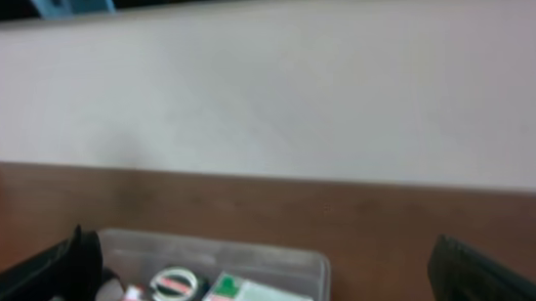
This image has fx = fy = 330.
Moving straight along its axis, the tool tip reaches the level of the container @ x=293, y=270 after 23.1 centimeters.
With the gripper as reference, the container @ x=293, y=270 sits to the right.
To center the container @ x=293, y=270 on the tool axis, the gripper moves 3.4 centimeters right and 24.7 centimeters down.
